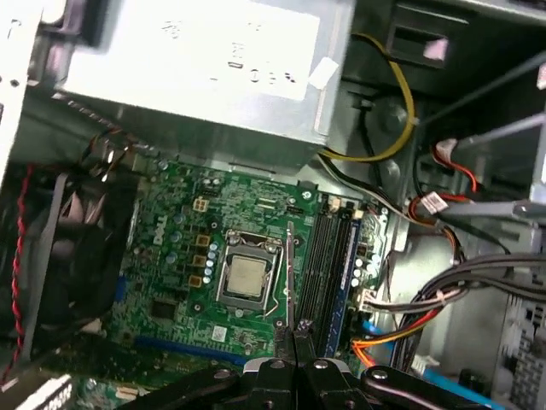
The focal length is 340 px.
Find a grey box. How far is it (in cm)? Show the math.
Location: (211, 79)
Endpoints: (55, 86), (337, 86)
Span in pixels = 337 - 55 = 282 px
Actual span ≈ 13.7 cm
Depth = focal length · actual span / span in pixels = 340 · 13.7 / 282 = 16.5 cm
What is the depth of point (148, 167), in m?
0.304
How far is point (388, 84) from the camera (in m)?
0.307
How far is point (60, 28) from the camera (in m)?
0.151
